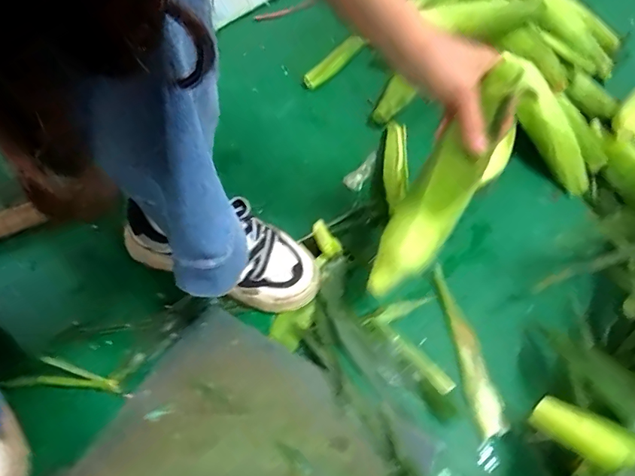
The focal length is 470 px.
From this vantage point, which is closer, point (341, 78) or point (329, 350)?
point (329, 350)

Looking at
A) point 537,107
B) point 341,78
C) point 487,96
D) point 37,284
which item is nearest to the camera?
point 487,96

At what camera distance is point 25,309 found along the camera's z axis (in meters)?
0.59

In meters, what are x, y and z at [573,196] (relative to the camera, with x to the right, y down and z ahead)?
(0.385, -0.063, 0.699)

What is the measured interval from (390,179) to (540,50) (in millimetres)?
322

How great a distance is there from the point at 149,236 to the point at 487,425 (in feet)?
1.45

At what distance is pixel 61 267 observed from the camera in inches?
24.30

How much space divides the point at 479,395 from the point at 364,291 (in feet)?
0.61

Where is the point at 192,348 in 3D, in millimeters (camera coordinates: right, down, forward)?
(-145, 127, 537)

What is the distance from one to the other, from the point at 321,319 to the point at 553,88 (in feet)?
1.69

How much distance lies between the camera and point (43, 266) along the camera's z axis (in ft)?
2.00

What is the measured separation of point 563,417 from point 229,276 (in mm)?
351

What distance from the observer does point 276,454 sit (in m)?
0.48

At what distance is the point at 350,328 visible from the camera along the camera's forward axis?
1.865 ft

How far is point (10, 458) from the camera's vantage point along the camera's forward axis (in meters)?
0.46

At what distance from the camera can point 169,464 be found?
468 millimetres

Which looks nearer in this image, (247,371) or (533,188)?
(247,371)

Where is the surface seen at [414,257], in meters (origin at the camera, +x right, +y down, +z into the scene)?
(0.100, 0.020, 0.477)

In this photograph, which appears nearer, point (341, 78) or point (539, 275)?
point (539, 275)

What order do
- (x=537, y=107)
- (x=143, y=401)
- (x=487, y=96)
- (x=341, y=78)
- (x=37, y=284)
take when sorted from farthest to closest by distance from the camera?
(x=341, y=78) → (x=537, y=107) → (x=37, y=284) → (x=143, y=401) → (x=487, y=96)

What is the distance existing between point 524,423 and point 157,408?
0.41m

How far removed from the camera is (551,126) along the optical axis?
701 mm

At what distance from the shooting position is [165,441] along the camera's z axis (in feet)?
1.57
